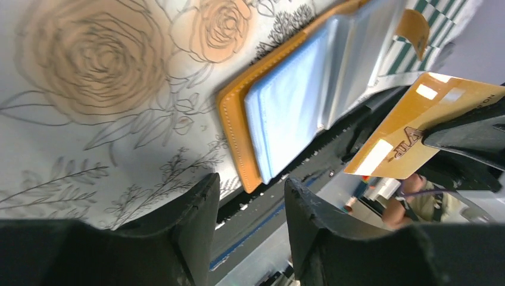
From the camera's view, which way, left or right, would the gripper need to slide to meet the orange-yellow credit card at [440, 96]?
right

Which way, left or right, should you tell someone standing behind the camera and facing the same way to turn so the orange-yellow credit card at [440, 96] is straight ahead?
right

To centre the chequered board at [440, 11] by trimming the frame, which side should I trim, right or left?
left

